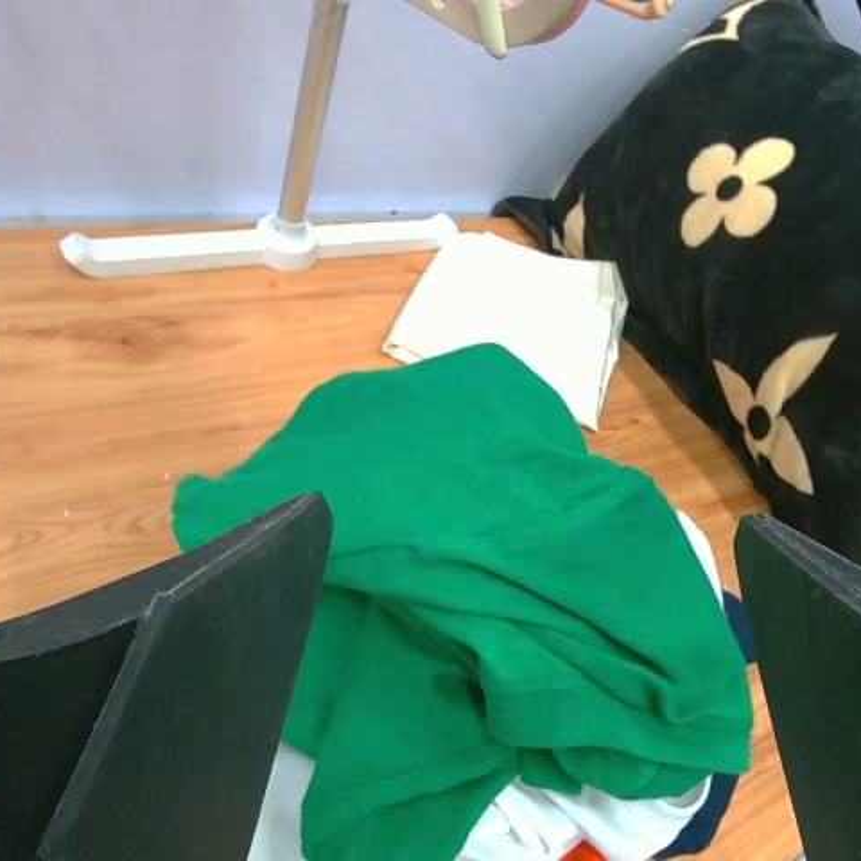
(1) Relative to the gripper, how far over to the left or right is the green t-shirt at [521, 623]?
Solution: left by 0.004 m
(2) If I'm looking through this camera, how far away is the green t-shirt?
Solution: 0.229 m
